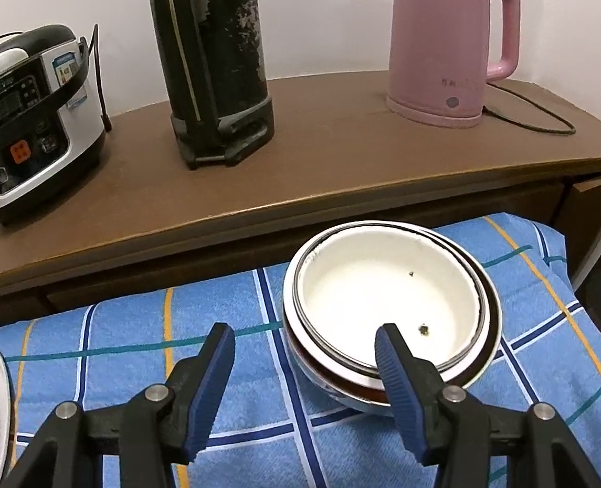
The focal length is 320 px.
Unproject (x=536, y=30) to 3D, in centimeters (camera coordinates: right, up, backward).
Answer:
(62.4, 56.8, -53.2)

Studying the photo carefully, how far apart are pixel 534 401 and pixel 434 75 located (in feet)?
1.170

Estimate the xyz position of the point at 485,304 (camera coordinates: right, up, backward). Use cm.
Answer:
(10.3, -3.3, -15.6)

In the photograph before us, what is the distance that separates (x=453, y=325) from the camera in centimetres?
18.0

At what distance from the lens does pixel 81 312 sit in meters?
0.237

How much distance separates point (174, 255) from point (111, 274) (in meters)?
0.066

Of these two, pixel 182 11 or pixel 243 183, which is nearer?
pixel 182 11

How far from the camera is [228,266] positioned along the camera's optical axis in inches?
11.04

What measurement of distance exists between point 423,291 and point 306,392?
0.103 meters

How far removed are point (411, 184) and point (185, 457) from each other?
0.269 metres

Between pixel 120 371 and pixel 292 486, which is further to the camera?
pixel 120 371

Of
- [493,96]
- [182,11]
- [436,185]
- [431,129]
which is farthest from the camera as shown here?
[493,96]

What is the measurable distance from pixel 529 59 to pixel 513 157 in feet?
2.004

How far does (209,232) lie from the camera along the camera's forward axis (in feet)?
0.836

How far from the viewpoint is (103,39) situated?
408mm

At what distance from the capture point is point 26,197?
0.250 meters

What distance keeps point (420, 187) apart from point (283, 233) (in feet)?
0.433

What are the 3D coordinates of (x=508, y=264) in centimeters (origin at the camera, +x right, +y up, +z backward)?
(19.0, -1.8, -24.9)

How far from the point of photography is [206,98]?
0.258 metres

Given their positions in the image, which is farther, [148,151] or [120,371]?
[148,151]

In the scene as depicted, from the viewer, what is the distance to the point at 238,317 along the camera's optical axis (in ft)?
0.762

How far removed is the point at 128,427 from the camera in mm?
60

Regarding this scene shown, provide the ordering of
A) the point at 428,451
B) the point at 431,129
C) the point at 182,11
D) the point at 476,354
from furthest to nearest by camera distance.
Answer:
the point at 431,129 > the point at 182,11 > the point at 476,354 > the point at 428,451
